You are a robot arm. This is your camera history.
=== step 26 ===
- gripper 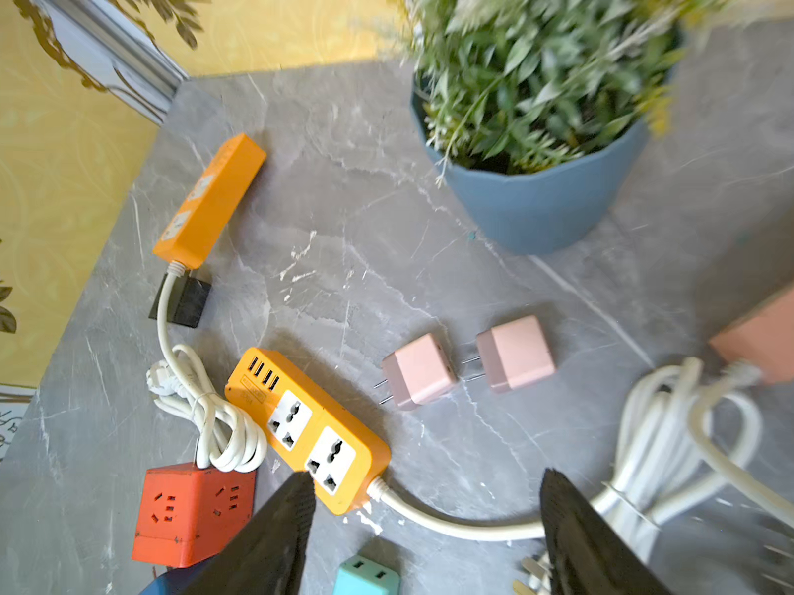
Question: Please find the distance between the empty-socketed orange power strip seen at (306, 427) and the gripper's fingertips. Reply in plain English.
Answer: Looks like 7.7 inches.

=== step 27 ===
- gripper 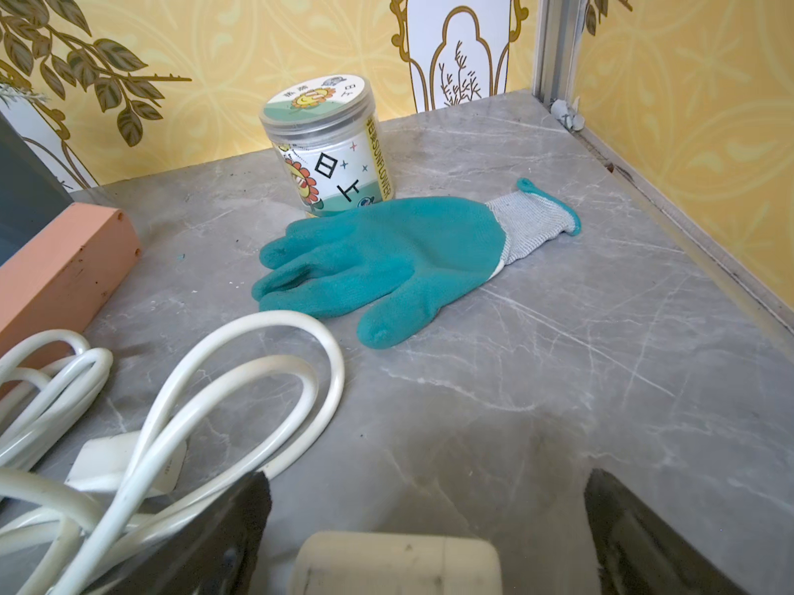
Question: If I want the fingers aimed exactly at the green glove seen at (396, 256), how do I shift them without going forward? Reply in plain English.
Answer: Go 0.6 inches to the left and 0.4 inches up.

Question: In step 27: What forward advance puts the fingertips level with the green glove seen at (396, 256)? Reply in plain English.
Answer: About 5.9 inches.

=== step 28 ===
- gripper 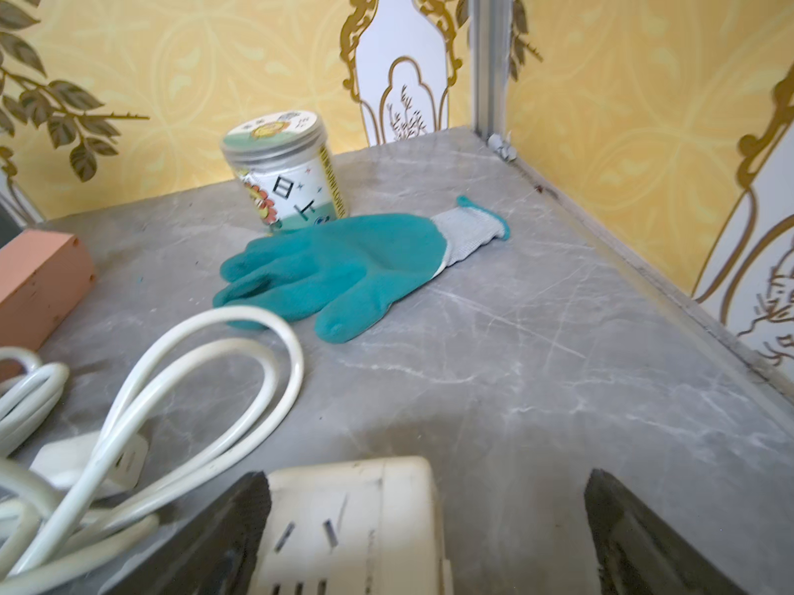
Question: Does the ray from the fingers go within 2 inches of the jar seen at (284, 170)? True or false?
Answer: false

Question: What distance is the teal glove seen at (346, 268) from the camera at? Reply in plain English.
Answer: It's 9.8 inches away.

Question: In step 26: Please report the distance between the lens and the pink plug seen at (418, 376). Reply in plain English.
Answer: About 9.8 inches.

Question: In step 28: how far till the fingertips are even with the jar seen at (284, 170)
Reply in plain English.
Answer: It's 8.5 inches.

